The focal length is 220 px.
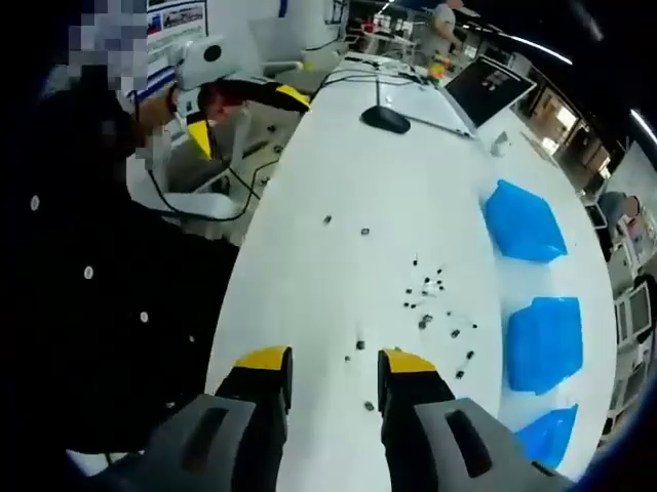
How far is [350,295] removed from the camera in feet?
0.686

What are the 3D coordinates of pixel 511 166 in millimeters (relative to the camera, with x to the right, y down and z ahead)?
(472, -215, 400)

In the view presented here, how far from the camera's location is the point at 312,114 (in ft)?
1.247

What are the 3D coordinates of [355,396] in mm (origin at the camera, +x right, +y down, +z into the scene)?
(20, 134, 162)

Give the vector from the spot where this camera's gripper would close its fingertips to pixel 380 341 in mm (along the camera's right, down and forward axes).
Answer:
(33, 34, 61)

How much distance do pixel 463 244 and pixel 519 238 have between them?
9.1 cm

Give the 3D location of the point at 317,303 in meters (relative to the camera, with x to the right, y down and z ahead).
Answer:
(-0.015, 0.054, 0.203)

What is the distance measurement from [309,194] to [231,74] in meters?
0.194

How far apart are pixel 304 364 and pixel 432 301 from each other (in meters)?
0.146

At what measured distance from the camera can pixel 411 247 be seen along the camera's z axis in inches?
9.56

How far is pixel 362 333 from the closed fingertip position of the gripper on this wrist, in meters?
0.071

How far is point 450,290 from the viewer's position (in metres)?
0.219

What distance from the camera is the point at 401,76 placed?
0.630 m

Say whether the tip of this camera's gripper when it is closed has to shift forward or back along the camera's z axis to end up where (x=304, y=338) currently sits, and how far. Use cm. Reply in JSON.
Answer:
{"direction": "forward", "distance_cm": 5.8}

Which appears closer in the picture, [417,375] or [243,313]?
[417,375]

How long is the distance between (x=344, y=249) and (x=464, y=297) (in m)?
0.153

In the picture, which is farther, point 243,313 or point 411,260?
point 411,260

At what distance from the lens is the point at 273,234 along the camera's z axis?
0.774 feet

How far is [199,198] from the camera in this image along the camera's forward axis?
35.9 cm

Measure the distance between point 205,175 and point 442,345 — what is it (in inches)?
30.31

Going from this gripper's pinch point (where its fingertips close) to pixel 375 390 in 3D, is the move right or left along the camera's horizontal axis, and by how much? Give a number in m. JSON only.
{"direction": "right", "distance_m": 0.027}

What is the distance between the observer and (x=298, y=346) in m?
0.181

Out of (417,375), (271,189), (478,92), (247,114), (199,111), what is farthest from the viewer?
(247,114)

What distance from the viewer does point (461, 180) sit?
0.320 metres

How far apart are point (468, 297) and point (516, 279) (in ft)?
0.375

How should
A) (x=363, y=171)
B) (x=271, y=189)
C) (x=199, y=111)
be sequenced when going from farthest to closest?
(x=363, y=171) > (x=271, y=189) > (x=199, y=111)
